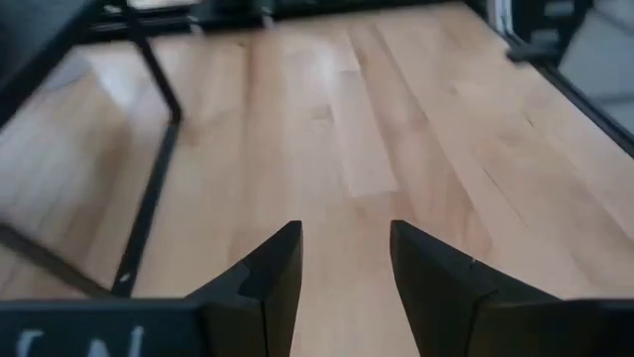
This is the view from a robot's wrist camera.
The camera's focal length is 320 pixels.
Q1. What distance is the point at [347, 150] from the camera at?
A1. 299 mm

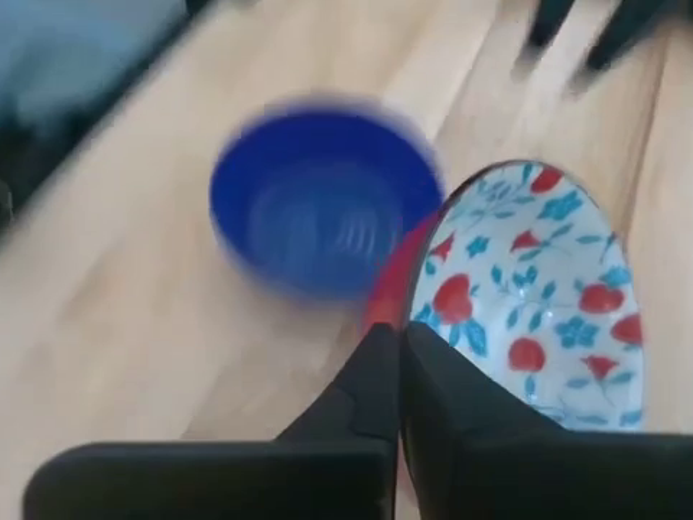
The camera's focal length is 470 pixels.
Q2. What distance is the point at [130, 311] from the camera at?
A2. 244 mm

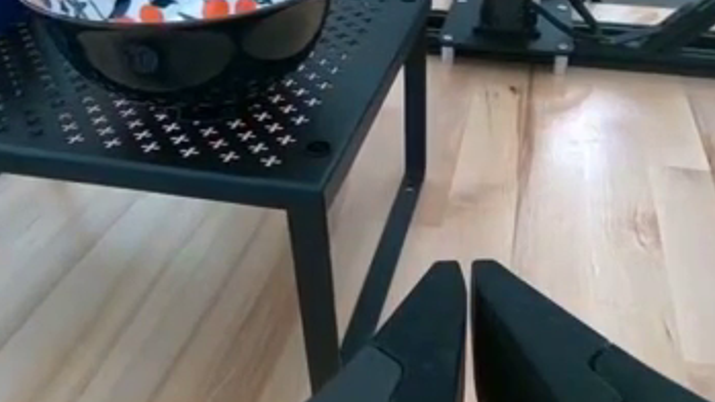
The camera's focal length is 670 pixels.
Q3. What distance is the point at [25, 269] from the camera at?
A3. 414 mm

